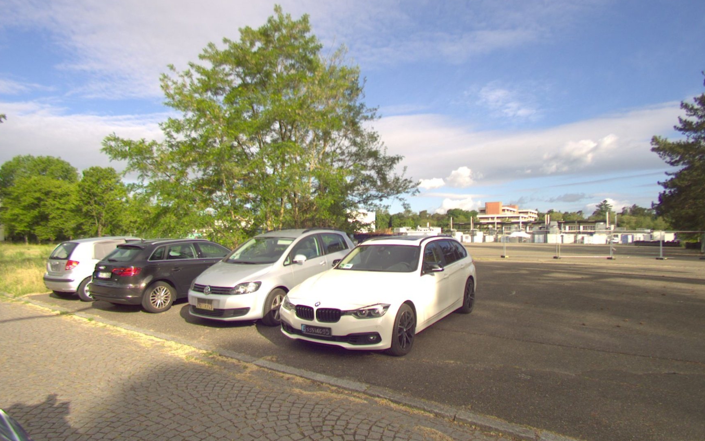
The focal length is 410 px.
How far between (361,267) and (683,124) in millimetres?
49637

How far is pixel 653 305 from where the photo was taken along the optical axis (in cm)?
770

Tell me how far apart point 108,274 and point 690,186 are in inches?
1715

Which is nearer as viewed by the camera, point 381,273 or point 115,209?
point 381,273

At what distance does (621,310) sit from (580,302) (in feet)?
2.69

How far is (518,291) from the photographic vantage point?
9551 millimetres

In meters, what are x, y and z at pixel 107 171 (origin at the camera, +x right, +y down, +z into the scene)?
(-35.94, -7.03, 58.31)

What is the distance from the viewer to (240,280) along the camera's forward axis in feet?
21.3

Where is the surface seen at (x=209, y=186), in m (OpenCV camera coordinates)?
(-5.47, -1.28, 15.35)

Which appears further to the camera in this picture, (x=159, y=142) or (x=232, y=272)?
(x=159, y=142)

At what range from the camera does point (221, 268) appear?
6906 millimetres

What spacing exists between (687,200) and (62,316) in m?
49.2

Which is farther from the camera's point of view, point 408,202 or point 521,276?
point 408,202

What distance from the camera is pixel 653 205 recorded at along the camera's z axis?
42.2 metres

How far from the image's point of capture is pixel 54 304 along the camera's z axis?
29.4 feet

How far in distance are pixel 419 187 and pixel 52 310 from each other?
14.0 m

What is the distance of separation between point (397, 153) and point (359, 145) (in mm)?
2075

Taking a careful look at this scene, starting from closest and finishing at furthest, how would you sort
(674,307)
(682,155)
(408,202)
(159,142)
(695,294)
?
(674,307), (695,294), (159,142), (408,202), (682,155)

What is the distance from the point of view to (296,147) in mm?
13990

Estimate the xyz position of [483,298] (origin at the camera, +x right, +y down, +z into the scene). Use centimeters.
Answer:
(279, 161, 875)

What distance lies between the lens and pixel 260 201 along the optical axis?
52.3 ft

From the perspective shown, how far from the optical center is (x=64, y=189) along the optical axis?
62912 mm

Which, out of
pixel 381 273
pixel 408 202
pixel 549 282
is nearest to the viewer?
pixel 381 273
